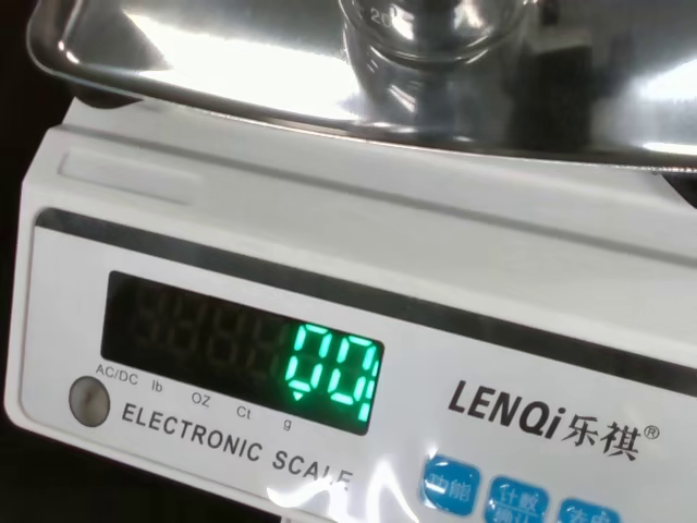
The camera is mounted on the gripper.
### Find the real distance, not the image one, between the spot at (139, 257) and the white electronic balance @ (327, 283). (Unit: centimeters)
5.2 centimeters

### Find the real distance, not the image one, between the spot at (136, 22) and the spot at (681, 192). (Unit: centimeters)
13.6 centimeters

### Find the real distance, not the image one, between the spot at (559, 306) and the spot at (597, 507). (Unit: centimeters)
4.6 centimeters

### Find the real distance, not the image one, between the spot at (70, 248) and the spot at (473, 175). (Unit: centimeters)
10.9 centimeters

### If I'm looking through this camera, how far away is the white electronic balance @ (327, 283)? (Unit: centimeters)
16.6 centimeters

